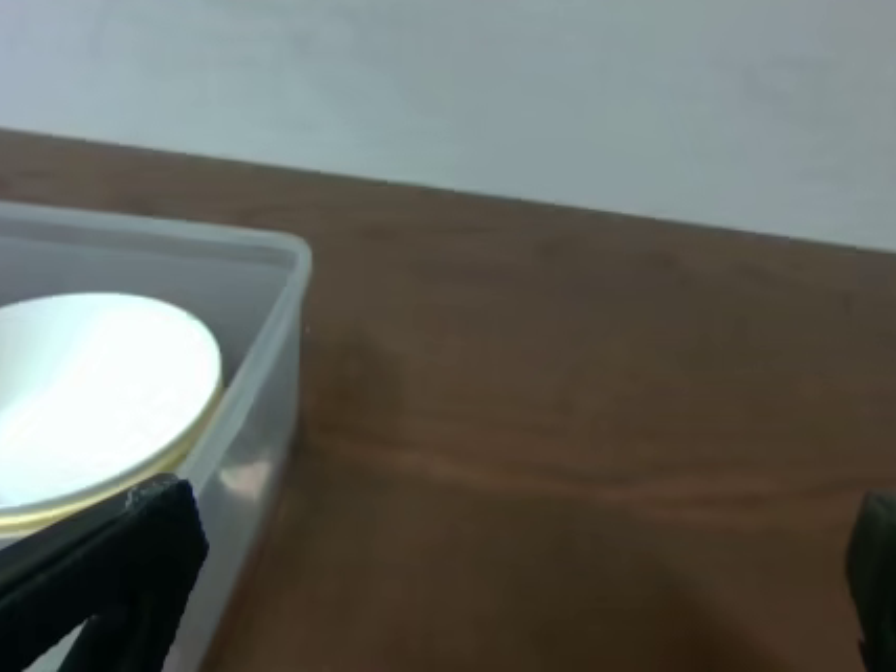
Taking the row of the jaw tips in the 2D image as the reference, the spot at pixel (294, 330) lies above it.
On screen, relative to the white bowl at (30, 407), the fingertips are lower.
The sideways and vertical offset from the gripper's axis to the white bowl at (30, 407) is 19.6 centimetres to the left and 8.3 centimetres down.
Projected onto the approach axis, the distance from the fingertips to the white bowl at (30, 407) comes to 15.3 centimetres.
